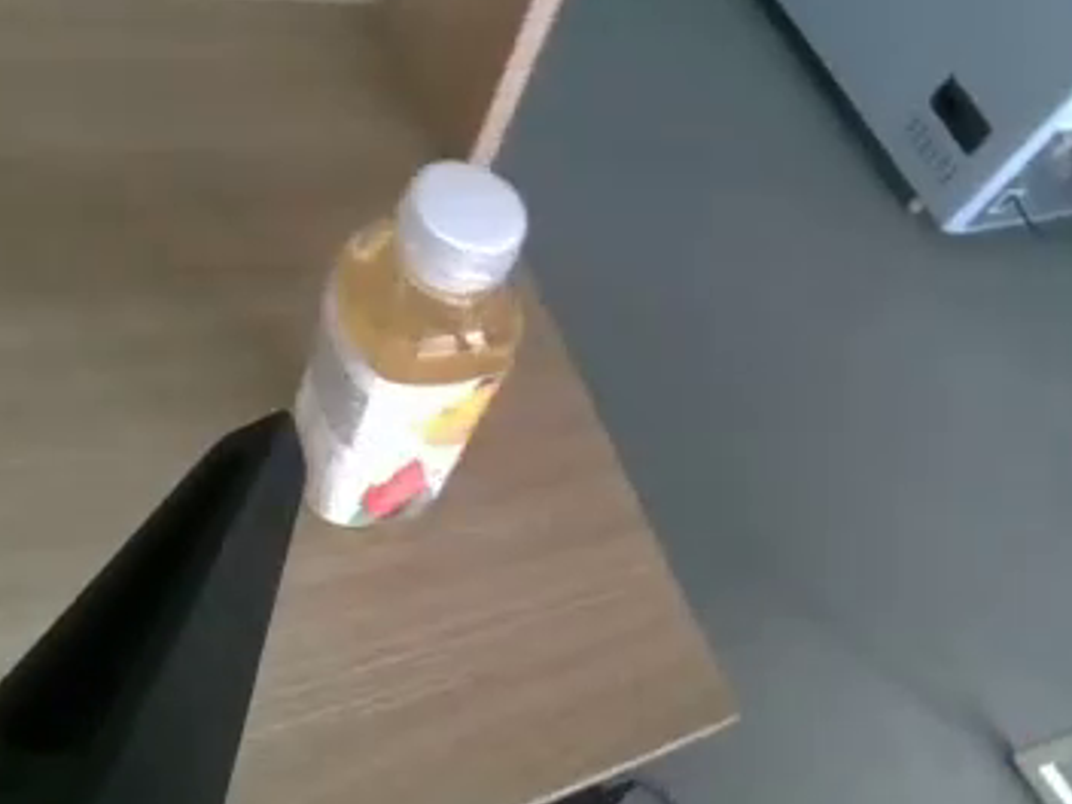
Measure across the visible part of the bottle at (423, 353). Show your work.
Actual size ≈ 6.8 cm
Endpoints: (323, 303), (494, 389)
Size in pixels = √((494 - 323)² + (389 - 303)²) = 191 px
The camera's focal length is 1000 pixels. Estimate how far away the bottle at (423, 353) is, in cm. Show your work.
Depth = focal length × actual size / size in pixels = 1000 × 6.8 / 191 = 35.6 cm
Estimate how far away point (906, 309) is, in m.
2.095
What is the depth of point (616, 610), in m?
0.489
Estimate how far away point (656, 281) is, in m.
1.834
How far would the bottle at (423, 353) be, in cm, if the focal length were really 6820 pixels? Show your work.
Depth = focal length × actual size / size in pixels = 6820 × 6.8 / 191 = 242.8 cm
